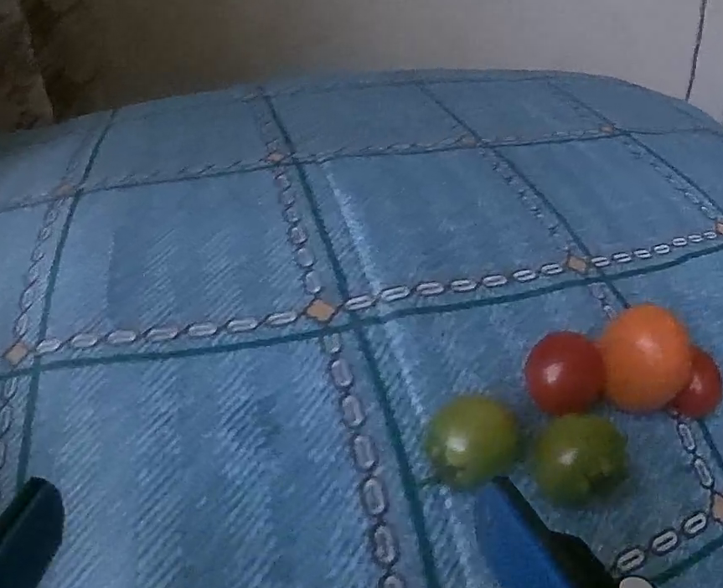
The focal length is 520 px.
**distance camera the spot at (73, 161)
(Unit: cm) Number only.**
30.2

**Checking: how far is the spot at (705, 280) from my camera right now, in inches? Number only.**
9.1

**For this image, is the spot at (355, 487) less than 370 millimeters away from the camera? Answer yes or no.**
Yes.

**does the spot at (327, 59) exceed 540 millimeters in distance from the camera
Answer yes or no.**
Yes.

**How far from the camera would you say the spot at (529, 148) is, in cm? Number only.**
32.3

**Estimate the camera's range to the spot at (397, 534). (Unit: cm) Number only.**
14.0

